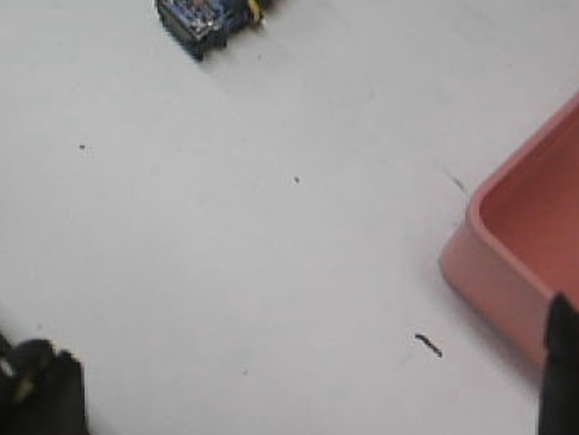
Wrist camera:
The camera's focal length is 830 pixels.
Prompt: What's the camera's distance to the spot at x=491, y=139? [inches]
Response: Maybe 16.6 inches.

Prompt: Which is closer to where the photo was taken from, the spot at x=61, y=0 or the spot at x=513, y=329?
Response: It's the spot at x=513, y=329.

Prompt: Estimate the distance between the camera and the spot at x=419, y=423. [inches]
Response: 15.2 inches from the camera.

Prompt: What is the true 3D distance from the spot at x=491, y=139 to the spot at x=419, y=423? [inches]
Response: About 5.7 inches.

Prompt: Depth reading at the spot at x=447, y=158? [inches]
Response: Looks like 16.4 inches.

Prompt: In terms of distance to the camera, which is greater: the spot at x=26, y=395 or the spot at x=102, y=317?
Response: I think the spot at x=102, y=317.

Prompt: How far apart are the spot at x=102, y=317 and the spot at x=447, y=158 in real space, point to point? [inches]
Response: approx 7.3 inches

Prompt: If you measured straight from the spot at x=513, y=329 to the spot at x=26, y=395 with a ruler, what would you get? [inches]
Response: Approximately 11.9 inches.

